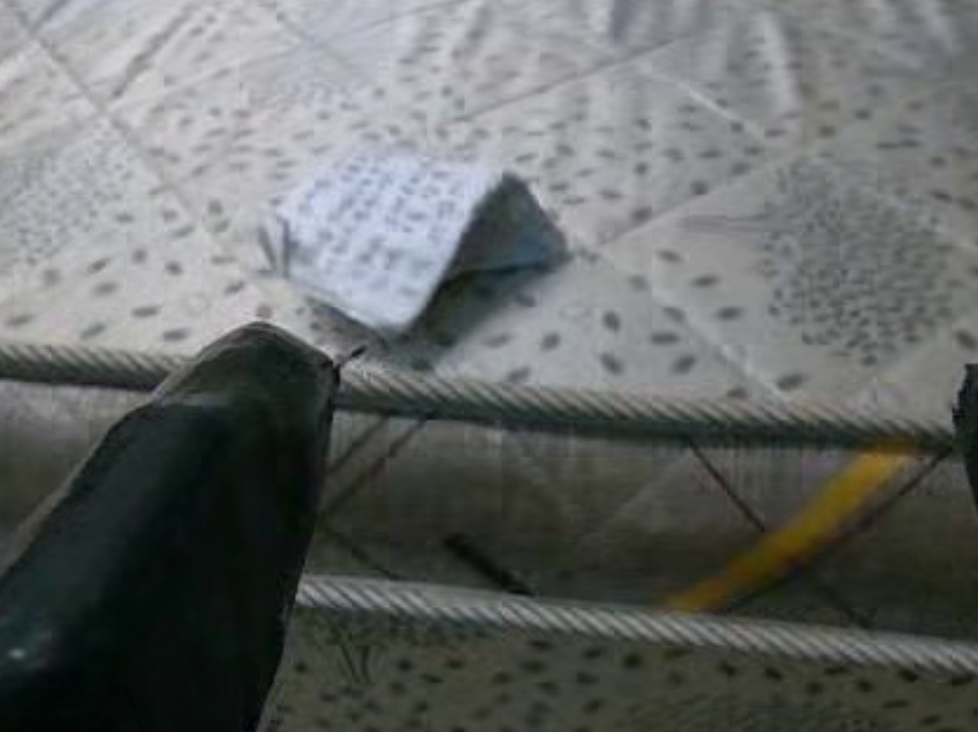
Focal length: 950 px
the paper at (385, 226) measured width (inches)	2.9
